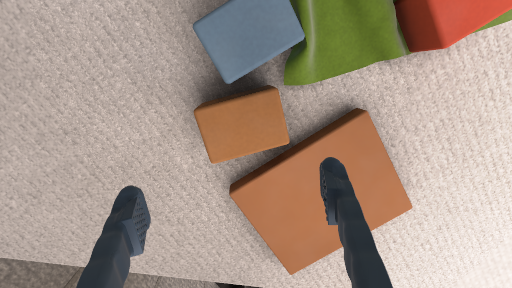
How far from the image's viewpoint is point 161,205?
358 mm

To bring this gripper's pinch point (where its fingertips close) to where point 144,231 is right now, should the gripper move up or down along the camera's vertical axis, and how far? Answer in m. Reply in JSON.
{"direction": "down", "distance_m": 0.022}

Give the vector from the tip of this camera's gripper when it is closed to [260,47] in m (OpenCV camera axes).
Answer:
(0.020, -0.136, 0.074)

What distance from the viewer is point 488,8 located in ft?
0.824

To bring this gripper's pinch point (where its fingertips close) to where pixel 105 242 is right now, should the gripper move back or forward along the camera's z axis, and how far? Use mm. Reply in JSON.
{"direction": "back", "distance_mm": 59}

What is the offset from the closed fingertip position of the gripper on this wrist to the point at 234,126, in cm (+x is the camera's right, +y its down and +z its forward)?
(-0.9, -5.4, 9.6)

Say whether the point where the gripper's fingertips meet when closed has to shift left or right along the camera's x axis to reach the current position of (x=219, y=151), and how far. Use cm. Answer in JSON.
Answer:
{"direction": "left", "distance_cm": 2.7}

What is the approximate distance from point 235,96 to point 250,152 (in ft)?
0.225

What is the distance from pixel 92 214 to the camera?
1.160ft

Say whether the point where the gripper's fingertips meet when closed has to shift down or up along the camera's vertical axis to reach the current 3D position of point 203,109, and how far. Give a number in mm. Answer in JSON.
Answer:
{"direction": "up", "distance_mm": 72}

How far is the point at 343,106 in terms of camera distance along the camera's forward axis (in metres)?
0.333

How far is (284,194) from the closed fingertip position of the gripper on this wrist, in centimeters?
17.5

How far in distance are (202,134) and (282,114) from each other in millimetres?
95

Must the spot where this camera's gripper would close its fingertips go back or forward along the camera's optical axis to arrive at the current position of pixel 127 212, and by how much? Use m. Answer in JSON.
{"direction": "back", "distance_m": 0.037}

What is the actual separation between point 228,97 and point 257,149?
7.3 cm

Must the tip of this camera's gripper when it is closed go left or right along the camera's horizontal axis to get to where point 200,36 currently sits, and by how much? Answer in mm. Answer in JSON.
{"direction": "left", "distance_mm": 41}

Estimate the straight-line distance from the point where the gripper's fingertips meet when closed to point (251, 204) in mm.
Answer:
170

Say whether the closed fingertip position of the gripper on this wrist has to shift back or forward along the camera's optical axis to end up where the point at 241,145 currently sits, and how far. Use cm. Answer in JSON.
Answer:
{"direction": "forward", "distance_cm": 10.4}

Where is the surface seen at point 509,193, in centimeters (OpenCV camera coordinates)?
(43.2, 8.4, 39.9)

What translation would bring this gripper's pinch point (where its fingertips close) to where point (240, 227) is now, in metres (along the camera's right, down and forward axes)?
(-0.009, 0.101, 0.206)
